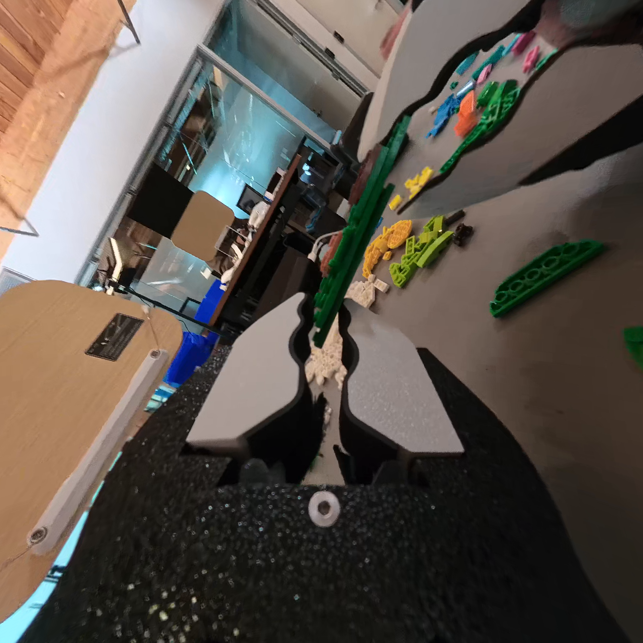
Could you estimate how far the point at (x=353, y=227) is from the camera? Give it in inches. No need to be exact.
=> around 4 in
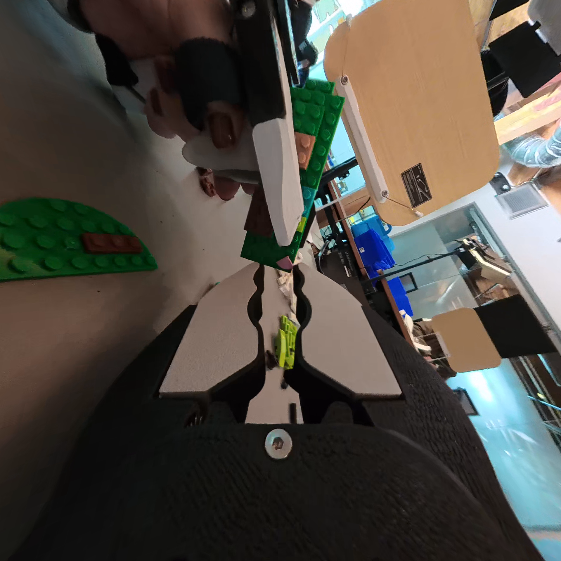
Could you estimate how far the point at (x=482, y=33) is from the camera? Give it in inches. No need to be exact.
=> around 121 in
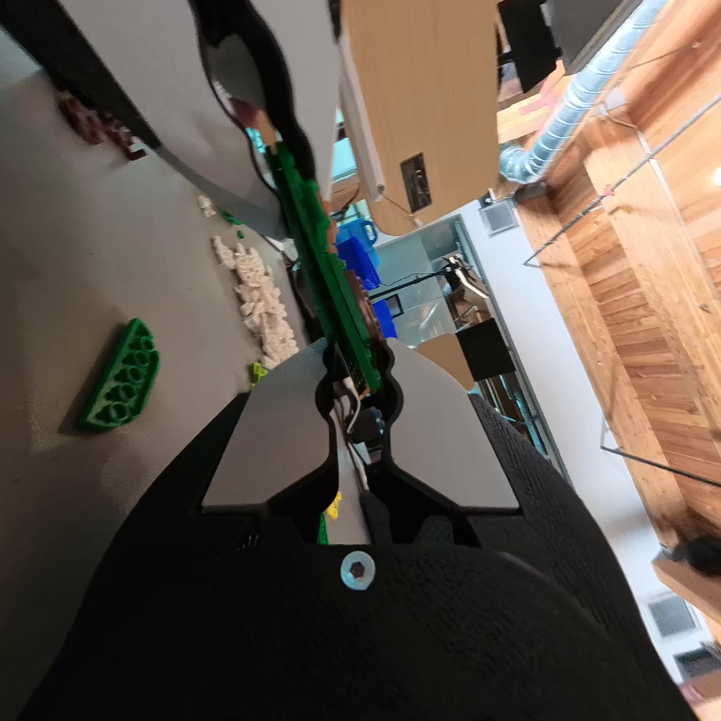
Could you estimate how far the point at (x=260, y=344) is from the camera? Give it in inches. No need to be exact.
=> around 10 in
